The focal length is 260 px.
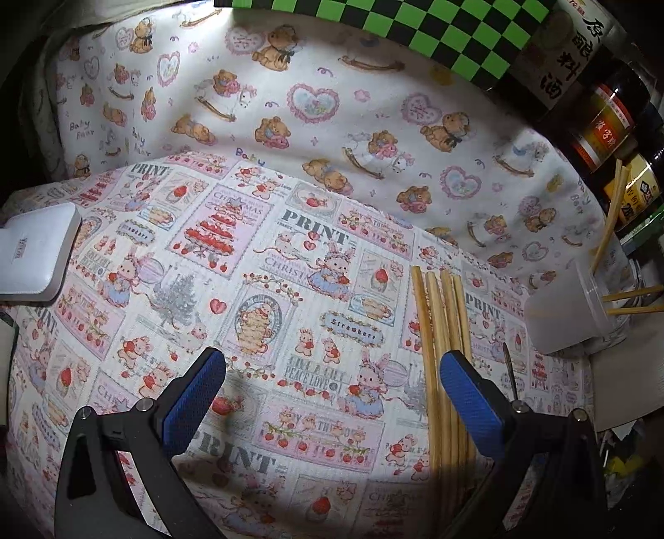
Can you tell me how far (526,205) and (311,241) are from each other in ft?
0.64

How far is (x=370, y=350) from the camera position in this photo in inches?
6.38

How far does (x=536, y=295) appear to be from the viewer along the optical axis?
23.0cm

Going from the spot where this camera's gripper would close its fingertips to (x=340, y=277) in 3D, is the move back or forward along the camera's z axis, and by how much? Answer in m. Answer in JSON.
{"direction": "forward", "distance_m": 0.051}

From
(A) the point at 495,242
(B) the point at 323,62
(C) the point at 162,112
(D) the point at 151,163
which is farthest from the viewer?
(A) the point at 495,242

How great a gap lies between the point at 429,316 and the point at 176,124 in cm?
27.5

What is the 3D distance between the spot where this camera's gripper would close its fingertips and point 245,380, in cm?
5.3

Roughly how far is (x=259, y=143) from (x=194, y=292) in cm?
13.2

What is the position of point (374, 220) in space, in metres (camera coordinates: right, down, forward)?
(0.039, -0.050, 0.220)

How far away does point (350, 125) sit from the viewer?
0.16 metres

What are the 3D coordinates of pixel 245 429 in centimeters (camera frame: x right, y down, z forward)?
(-4.6, 8.4, 11.6)

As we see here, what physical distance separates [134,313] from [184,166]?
0.14 metres

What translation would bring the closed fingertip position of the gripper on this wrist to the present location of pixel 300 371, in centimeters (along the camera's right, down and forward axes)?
(-1.7, 2.1, 1.2)

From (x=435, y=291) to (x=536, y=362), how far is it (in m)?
0.17

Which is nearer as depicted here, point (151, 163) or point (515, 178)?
point (515, 178)

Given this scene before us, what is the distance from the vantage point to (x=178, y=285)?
0.14m

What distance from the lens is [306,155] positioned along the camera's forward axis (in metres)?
0.19

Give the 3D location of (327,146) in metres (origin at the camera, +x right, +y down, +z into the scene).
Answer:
(-0.002, -0.102, 0.183)

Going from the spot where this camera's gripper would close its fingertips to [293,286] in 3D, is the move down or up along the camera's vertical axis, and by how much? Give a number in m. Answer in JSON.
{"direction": "up", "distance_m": 0.029}

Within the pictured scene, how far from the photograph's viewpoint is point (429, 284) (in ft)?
0.67

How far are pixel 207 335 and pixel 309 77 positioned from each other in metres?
0.18

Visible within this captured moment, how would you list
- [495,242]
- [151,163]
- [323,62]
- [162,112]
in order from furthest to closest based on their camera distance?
[495,242] → [151,163] → [162,112] → [323,62]

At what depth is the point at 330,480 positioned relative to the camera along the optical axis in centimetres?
11.3

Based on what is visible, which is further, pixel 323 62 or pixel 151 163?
pixel 151 163

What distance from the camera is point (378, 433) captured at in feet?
0.45

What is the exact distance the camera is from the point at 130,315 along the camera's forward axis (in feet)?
0.40
